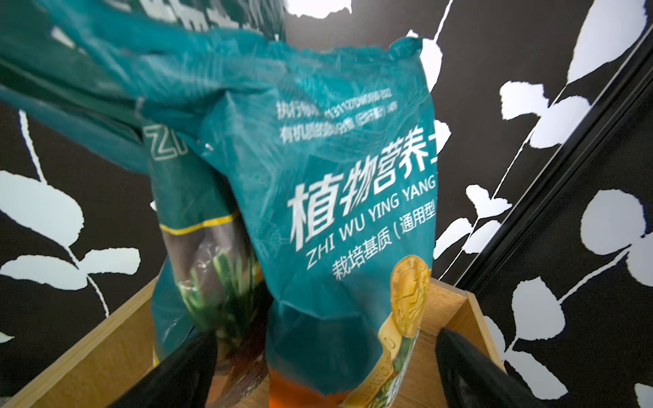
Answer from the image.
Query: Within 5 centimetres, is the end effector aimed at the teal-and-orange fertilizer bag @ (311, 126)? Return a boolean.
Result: false
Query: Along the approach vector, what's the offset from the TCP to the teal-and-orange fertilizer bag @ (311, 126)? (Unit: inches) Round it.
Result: 1 inch
